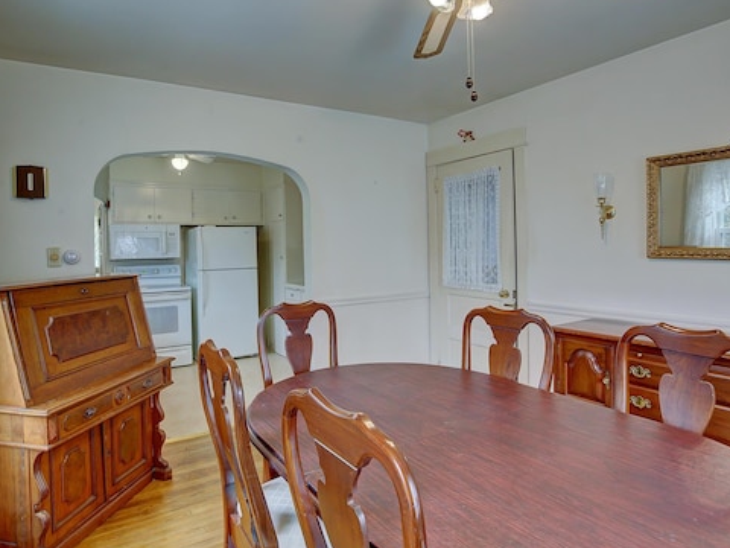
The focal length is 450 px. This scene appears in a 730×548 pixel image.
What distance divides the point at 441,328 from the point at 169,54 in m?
3.00

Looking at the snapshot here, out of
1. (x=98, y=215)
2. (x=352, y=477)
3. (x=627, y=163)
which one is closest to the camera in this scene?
(x=352, y=477)

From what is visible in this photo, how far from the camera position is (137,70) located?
8.63 feet

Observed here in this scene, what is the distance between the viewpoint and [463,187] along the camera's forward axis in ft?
12.7

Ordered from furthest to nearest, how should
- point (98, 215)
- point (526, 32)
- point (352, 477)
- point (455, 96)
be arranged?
point (98, 215) → point (455, 96) → point (526, 32) → point (352, 477)

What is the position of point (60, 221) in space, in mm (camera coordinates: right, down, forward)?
(-1843, -316, 2550)

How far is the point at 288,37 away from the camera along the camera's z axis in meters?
2.31

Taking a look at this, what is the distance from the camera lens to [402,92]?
3233 millimetres

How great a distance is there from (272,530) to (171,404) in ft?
10.1

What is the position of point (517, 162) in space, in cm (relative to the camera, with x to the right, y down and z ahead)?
(113, -84, 344)

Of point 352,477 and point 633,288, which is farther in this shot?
point 633,288

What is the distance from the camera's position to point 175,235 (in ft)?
16.8

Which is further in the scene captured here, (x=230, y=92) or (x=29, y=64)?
(x=230, y=92)

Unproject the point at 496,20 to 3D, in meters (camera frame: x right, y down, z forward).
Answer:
(0.65, -1.27, 2.27)

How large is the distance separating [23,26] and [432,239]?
324 centimetres

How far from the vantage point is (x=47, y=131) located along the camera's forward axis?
2488mm

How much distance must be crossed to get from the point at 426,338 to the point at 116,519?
277 centimetres

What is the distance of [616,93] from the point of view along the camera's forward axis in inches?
113

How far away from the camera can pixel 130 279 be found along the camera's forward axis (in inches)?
98.2

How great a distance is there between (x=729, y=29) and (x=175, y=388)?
475 centimetres

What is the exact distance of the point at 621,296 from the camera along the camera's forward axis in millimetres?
2943

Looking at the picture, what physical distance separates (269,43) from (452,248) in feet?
7.54

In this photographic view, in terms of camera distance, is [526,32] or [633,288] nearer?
[526,32]
